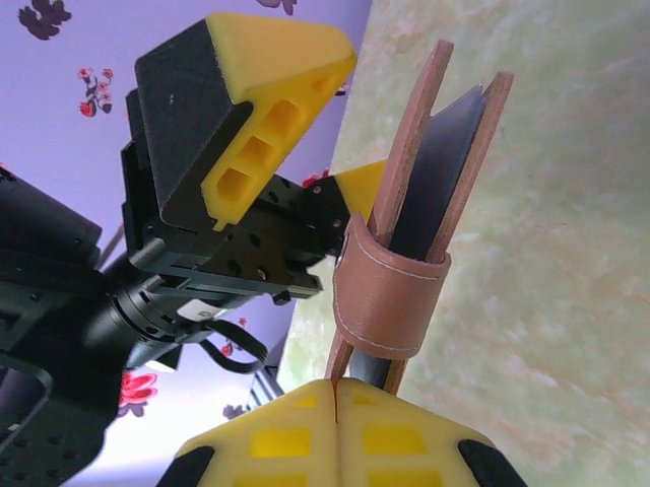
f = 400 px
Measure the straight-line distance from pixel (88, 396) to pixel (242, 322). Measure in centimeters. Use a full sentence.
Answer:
Measured point to point, pixel (88, 396) and pixel (242, 322) are 46.7 cm apart.
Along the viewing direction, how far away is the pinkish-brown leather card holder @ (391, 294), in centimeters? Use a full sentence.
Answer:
From the lens, the pinkish-brown leather card holder @ (391, 294) is about 7.9 cm away.
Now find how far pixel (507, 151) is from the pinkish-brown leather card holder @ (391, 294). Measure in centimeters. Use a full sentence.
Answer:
Measured point to point, the pinkish-brown leather card holder @ (391, 294) and pixel (507, 151) are 27.9 cm apart.
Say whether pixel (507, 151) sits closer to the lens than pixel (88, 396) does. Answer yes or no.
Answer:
no
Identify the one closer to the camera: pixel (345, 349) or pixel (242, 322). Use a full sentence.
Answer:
Weighing pixel (345, 349) against pixel (242, 322) for camera distance, the nearer is pixel (345, 349).
